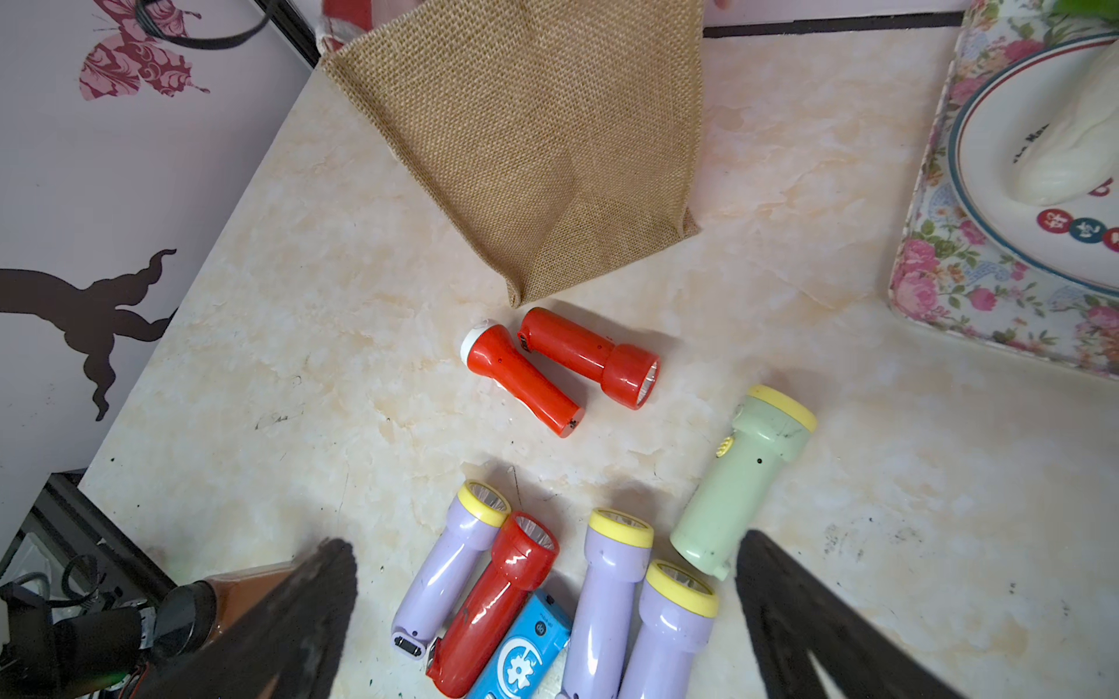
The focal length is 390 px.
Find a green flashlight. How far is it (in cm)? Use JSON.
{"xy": [775, 423], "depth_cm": 25.8}
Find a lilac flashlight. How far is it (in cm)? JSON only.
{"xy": [479, 508], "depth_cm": 30.0}
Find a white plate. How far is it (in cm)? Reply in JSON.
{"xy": [988, 117], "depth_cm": 29.8}
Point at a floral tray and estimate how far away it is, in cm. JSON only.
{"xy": [965, 289], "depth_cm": 28.4}
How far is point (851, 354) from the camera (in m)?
0.296
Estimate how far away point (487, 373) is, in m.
0.344
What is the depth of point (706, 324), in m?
0.336
